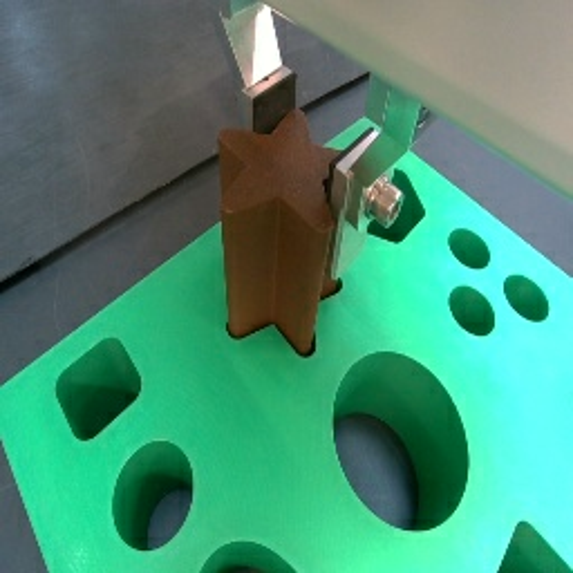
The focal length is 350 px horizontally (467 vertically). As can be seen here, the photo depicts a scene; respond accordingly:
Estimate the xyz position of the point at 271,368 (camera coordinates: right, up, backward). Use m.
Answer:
(-0.003, -0.024, -0.141)

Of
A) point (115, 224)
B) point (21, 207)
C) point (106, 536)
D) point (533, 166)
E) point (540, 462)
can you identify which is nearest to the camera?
point (533, 166)

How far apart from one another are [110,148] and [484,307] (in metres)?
0.235

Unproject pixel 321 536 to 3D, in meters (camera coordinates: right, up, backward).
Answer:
(0.013, -0.060, -0.113)

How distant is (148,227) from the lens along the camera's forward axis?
24.3cm

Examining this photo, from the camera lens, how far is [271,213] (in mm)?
119

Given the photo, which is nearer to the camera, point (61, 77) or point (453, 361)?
point (453, 361)

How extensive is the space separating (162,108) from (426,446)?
23.1 cm

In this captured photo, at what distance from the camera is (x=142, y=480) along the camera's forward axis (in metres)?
0.134

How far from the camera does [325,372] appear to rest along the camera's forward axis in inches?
5.57

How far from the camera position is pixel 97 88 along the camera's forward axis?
227mm

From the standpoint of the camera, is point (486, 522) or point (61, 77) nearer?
point (486, 522)

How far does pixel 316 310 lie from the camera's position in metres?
0.133

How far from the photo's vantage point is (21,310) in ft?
0.673

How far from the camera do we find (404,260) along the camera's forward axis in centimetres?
17.3

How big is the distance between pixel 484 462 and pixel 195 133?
0.237 meters

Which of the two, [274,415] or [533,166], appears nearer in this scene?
[533,166]

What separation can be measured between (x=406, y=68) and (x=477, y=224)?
0.148 m

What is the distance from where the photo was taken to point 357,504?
4.67 inches

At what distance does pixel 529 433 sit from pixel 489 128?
11.6 cm

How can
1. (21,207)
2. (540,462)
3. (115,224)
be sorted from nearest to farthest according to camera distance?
1. (540,462)
2. (21,207)
3. (115,224)

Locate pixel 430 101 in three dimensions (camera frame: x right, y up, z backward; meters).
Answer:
(0.031, 0.028, -0.070)

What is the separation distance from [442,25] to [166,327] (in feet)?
0.407
